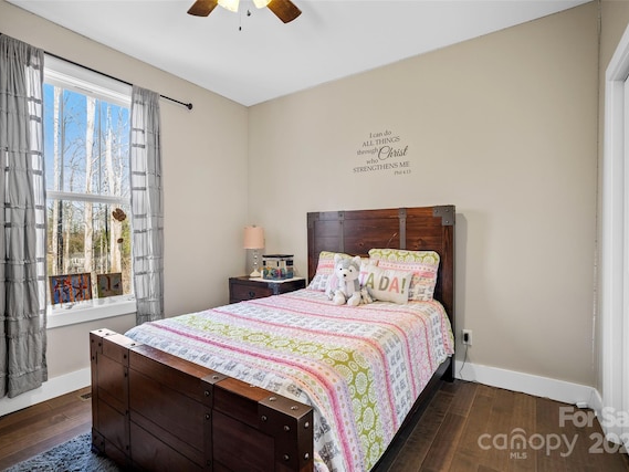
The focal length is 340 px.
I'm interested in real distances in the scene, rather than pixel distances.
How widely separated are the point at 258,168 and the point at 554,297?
127 inches

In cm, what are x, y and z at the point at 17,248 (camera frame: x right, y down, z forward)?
(-194, 8, 224)

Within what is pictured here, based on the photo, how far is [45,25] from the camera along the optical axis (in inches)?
98.1

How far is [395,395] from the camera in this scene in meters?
1.64

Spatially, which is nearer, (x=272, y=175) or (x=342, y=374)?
(x=342, y=374)

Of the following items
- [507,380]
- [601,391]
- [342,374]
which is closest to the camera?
[342,374]

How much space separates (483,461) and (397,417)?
1.92 ft

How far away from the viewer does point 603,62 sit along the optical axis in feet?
7.01

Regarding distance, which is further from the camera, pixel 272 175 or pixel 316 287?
pixel 272 175

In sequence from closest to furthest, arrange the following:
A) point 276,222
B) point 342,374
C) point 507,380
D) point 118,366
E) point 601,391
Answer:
1. point 342,374
2. point 118,366
3. point 601,391
4. point 507,380
5. point 276,222

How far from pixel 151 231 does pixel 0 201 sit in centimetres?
104

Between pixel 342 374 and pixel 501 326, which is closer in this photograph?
pixel 342 374

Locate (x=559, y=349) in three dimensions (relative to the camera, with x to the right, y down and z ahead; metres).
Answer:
(1.75, 0.81, 2.39)

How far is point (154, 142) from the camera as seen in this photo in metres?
3.12

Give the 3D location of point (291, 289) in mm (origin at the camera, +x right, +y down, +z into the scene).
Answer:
(-236, 540, 3453)

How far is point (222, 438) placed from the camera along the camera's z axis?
1219 millimetres

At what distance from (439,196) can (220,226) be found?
2356 mm

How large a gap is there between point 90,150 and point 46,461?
2.22 metres

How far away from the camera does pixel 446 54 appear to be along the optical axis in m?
2.84

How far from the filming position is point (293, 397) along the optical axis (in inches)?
46.8

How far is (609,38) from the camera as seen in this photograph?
2007 millimetres

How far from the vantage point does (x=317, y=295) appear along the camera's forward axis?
2857 millimetres

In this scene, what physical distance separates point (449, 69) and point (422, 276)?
1748 mm
